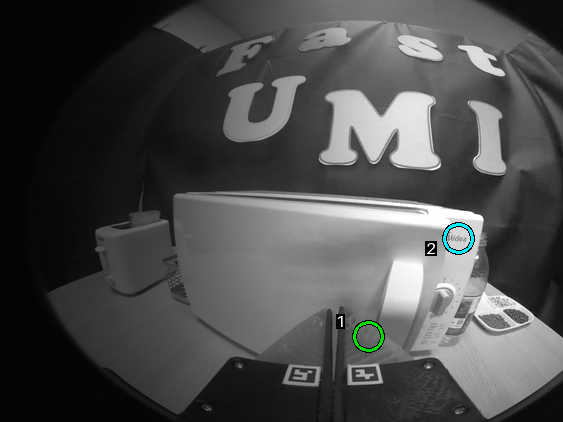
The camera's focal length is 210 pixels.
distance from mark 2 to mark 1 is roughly 157 millimeters
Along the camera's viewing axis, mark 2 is 156 millimeters out.
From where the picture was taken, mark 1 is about 88 millimeters away.
